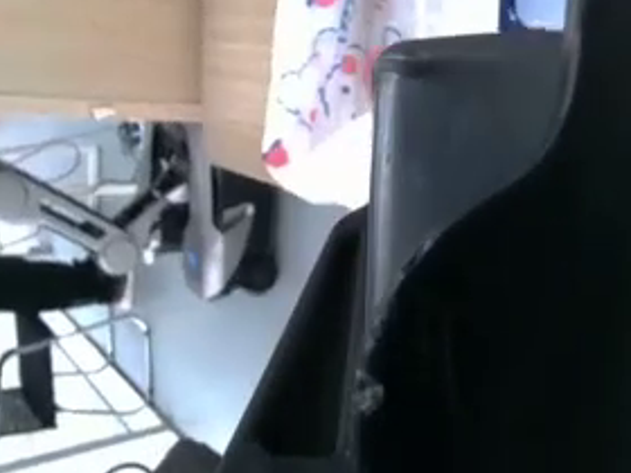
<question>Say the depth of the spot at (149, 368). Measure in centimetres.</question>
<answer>339.6</answer>
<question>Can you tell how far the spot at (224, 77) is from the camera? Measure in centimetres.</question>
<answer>82.3</answer>
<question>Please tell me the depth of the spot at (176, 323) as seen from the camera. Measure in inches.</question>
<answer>121.4</answer>
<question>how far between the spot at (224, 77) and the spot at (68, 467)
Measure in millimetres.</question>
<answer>2685</answer>
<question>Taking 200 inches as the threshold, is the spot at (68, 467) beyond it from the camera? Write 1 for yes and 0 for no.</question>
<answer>0</answer>
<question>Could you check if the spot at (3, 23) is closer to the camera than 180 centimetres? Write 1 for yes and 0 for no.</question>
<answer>1</answer>
